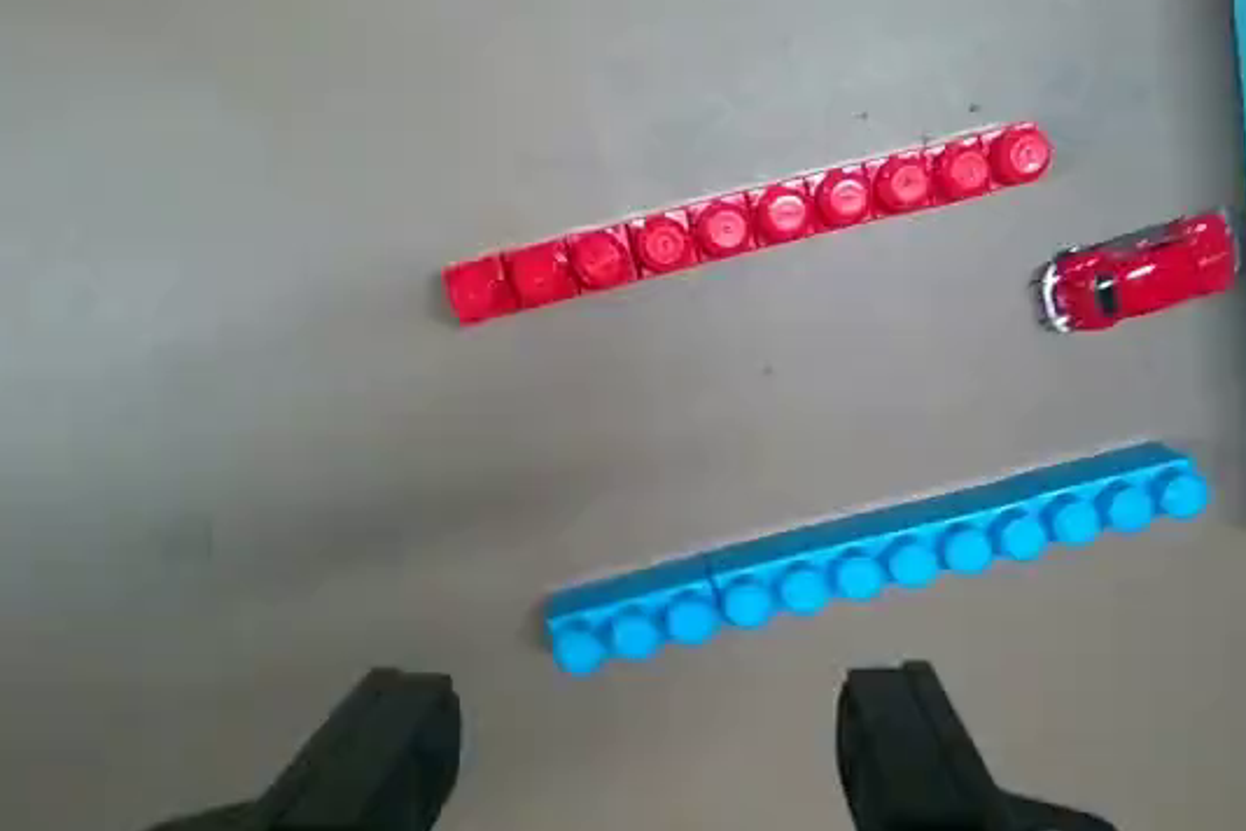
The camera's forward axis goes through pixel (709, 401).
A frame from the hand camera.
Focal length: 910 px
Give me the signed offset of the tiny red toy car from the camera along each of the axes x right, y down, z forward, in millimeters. (237, -70, 492)
